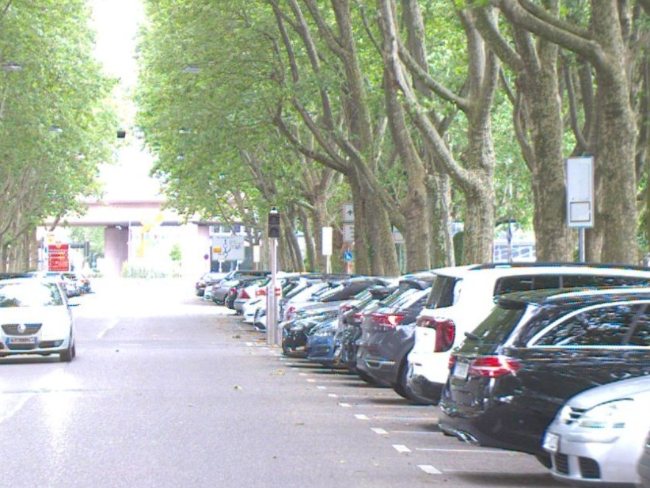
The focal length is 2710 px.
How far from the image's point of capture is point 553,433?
64.6ft

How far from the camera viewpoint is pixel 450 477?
823 inches

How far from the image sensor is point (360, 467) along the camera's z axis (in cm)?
2163

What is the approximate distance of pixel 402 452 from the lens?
23.4m

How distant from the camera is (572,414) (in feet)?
64.7

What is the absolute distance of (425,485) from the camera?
20.0 meters

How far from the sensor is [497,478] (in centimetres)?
2075

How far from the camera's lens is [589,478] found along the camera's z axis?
17.8 metres
